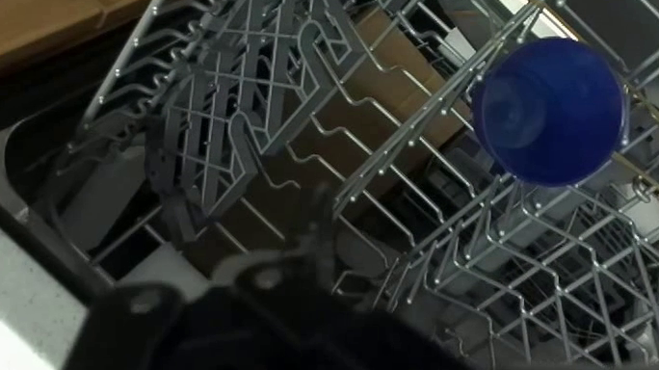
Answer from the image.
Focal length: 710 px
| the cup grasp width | 7.8 cm. |
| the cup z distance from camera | 37.7 cm. |
